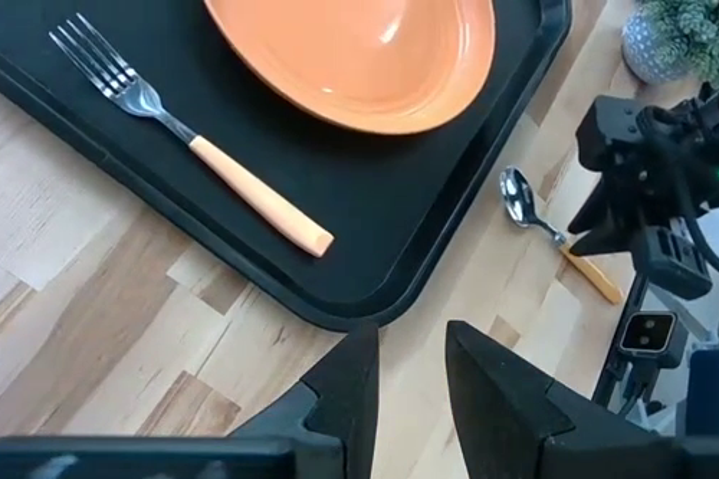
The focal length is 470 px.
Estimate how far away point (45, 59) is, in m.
0.273
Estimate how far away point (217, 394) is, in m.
0.290
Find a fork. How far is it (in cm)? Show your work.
Location: (92, 55)
Endpoints: (60, 26), (320, 255)
Size in the image = √((320 − 60)² + (255 − 26)²) = 346 px
Actual size ≈ 21.1 cm
Distance = focal length × actual size ÷ size in the image = 470 × 21.1 ÷ 346 = 28.7 cm
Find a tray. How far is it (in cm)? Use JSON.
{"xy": [387, 187], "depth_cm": 36.6}
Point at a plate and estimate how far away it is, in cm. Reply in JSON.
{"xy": [377, 64], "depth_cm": 37.6}
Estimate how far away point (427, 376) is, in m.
0.359
